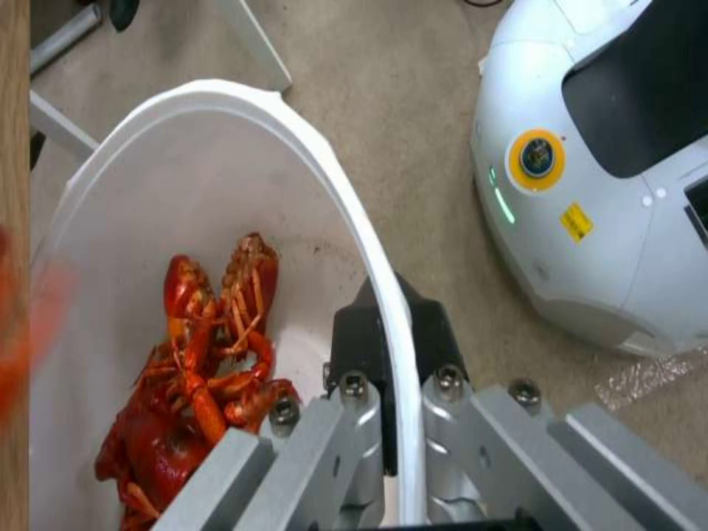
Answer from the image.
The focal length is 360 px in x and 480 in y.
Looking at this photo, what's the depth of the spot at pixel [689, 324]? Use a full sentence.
Measured from the camera, the spot at pixel [689, 324] is 510 millimeters away.
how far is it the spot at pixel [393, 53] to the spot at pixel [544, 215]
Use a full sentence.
The spot at pixel [393, 53] and the spot at pixel [544, 215] are 586 millimeters apart.
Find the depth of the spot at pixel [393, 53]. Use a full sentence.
The spot at pixel [393, 53] has a depth from the camera of 971 millimeters.
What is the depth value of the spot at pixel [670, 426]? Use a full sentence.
Seen from the camera, the spot at pixel [670, 426] lies at a depth of 653 millimeters.
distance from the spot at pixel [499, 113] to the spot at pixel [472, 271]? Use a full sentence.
Measured in 3D, the distance from the spot at pixel [499, 113] to the spot at pixel [472, 271] is 271 millimeters.
